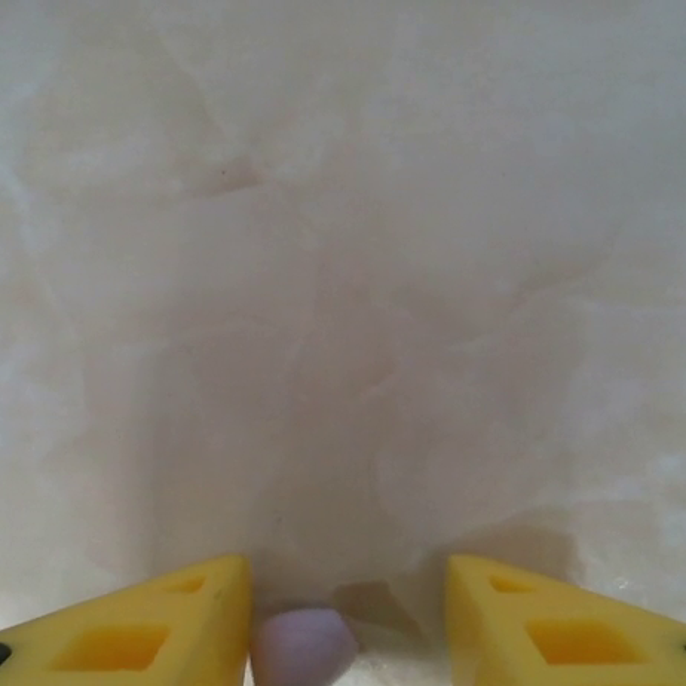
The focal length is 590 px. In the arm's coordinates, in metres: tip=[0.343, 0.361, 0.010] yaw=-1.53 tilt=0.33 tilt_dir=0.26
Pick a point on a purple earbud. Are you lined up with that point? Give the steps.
Purple earbud: pixel (302, 654)
Spot straight below the gripper: (348, 581)
Error right in the picture ~ -0.005 m
Error up in the picture ~ -0.005 m
Picture right, in the arm's axes = (cos(yaw), sin(yaw)) = (cos(-1.53), sin(-1.53)) = (0.041, -0.999)
Picture up, in the arm's axes = (-sin(yaw), cos(yaw)) = (0.999, 0.041)
Move = error right * picture right + error up * picture up = -0.005 * (0.041, -0.999) + (-0.005) * (0.999, 0.041) = (-0.005, 0.005) m
Target = tip + move = (0.343, 0.361) + (-0.005, 0.005) = (0.338, 0.366) m
Length of the move = sqrt((-0.005)**2 + 0.005**2) = 0.007 m
Lined up (within 0.02 m)? 0.007 < 0.02, so yes
